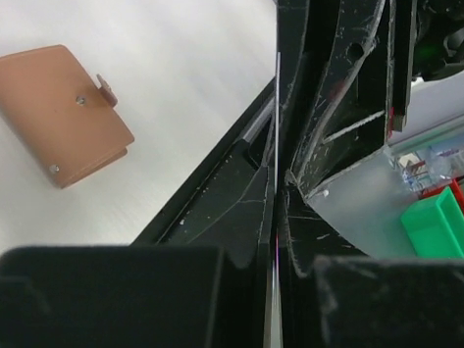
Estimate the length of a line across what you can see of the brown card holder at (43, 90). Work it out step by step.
Physical size ≈ 10.6 cm
Opposite edges: (21, 52), (104, 165)
Size in the image = sqrt((104 - 21)^2 + (165 - 52)^2) = 140 px
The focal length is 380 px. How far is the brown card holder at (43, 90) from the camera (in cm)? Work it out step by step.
Depth = focal length * physical size / size in the image = 380 * 10.6 / 140 = 28.8 cm
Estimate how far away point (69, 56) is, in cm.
32.6
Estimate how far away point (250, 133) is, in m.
0.490
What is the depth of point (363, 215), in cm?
63.5
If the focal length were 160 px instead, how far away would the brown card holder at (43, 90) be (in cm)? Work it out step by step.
Depth = focal length * physical size / size in the image = 160 * 10.6 / 140 = 12.1 cm
